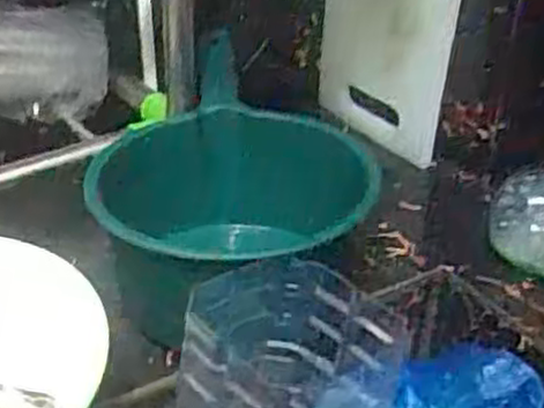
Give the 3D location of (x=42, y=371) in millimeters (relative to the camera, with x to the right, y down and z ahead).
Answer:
(-133, 97, 472)

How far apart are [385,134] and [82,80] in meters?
0.282

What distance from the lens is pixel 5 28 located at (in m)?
0.620

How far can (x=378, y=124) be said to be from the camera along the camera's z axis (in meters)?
0.783

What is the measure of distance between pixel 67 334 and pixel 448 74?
1.335 feet

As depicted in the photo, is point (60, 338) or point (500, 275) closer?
point (60, 338)

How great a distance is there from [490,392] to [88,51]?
0.386m

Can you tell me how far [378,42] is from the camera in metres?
0.786

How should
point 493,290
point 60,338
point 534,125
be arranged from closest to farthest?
point 60,338 → point 493,290 → point 534,125

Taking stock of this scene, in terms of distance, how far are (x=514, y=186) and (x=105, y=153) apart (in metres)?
0.283

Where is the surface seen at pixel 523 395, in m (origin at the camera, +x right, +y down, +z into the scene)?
(0.145, 0.113, 0.519)

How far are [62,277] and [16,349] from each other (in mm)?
52

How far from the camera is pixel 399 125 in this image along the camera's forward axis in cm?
77.0

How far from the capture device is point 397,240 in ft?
2.141

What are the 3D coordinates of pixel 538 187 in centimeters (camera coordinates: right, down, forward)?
(17.6, -1.0, 60.6)

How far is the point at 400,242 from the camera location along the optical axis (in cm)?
65.2

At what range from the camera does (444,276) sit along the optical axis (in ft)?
2.058

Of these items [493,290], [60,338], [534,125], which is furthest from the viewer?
[534,125]

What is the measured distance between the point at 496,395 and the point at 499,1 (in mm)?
309

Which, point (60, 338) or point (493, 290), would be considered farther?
point (493, 290)

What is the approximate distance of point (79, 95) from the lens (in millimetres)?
650

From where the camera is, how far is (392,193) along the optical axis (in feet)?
2.422
